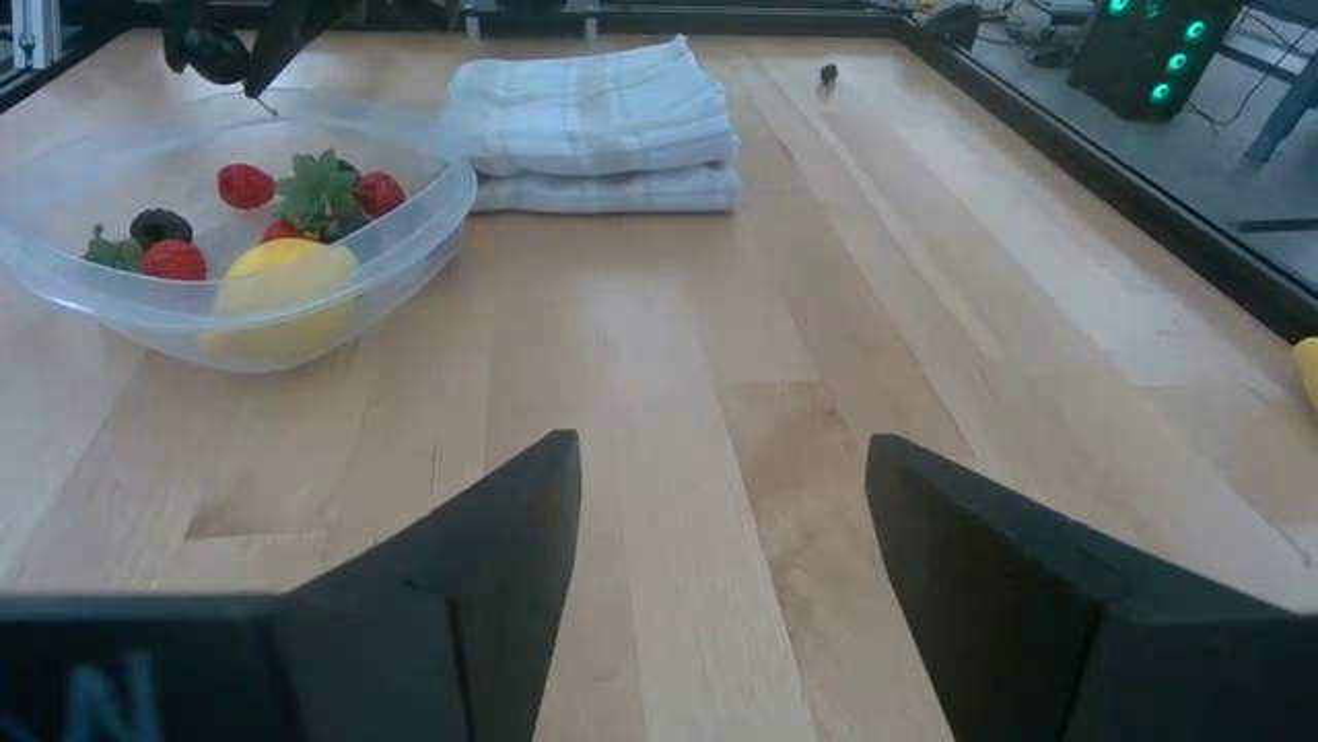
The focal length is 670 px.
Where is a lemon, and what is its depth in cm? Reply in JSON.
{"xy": [291, 271], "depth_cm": 24.4}
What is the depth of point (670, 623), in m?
0.202
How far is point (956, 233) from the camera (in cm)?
38.0
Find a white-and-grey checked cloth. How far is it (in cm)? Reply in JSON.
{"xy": [606, 114], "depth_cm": 37.8}
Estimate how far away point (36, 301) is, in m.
0.296
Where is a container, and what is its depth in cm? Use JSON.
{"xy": [254, 322], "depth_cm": 23.4}
